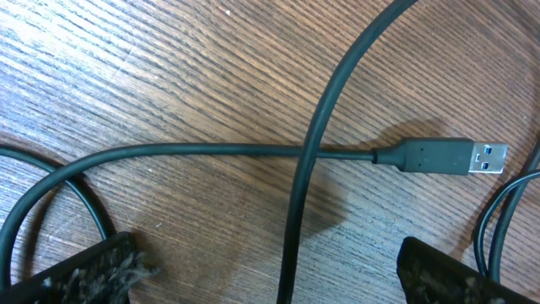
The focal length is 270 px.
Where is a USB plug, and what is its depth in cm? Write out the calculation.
Location: (458, 156)
Edge pixels: (373, 152), (503, 158)
Span in the image = √((503 - 373)² + (158 - 152)²) = 130 px
Physical span ≈ 5.0 cm
Depth = focal length × physical span / span in the image = 270 × 5.0 / 130 = 10.4 cm
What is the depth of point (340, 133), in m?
0.11
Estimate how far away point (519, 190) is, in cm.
12.9
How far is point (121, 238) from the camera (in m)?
0.09
